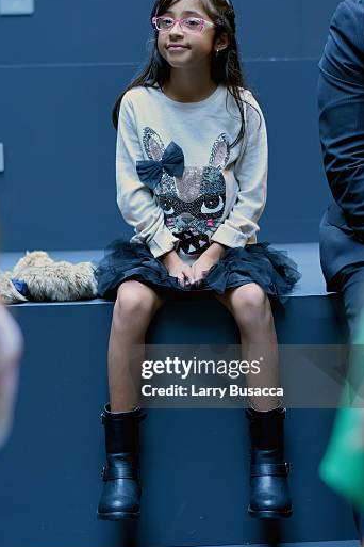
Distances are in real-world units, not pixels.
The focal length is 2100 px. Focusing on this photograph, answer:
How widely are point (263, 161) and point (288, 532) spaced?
0.89m

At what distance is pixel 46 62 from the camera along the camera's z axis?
22.9ft

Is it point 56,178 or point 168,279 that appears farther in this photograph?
point 56,178

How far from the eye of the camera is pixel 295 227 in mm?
6870

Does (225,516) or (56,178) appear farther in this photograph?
(56,178)

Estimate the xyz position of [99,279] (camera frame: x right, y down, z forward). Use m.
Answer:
(-0.19, 0.01, 4.93)

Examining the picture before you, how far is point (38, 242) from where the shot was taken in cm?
689

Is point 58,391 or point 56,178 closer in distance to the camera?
point 58,391

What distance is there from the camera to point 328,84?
4.52 m

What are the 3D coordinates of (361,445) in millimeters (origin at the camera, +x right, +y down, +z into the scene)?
(174, 166, 2041)

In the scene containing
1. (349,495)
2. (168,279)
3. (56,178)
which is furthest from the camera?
(56,178)

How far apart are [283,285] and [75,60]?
91.0 inches

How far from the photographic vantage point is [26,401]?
4.91 meters

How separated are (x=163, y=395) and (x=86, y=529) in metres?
0.37

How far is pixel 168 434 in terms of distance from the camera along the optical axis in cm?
490

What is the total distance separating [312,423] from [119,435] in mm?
498

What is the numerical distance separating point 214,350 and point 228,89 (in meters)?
0.70

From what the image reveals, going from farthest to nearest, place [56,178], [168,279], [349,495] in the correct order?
[56,178] > [168,279] > [349,495]

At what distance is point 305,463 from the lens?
4914mm

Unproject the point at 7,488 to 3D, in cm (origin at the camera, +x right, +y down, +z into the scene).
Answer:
(-41, 51, 495)

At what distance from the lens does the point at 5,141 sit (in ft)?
22.4

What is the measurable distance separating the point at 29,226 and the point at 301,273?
159 centimetres

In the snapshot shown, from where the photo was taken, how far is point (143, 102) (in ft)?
16.7
